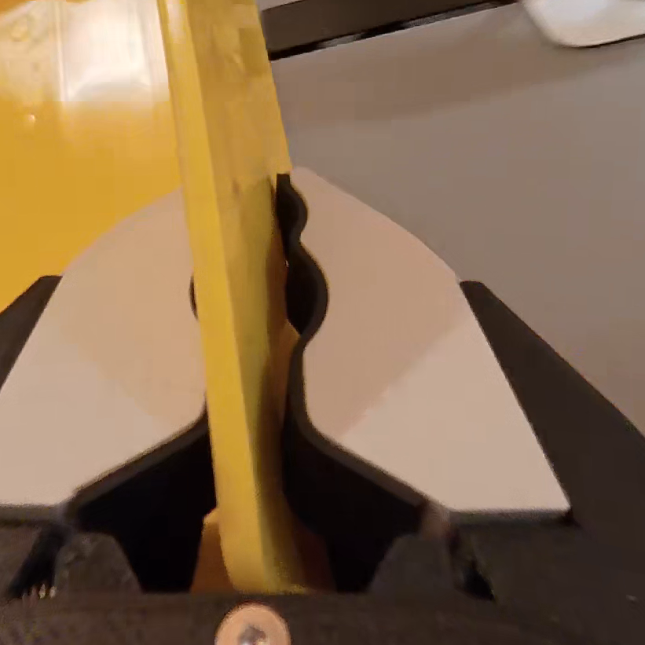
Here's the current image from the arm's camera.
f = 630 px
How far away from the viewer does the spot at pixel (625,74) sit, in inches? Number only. 20.3
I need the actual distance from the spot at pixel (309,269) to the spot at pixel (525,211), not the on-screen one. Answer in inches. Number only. 15.5
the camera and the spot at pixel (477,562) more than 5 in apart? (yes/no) No.
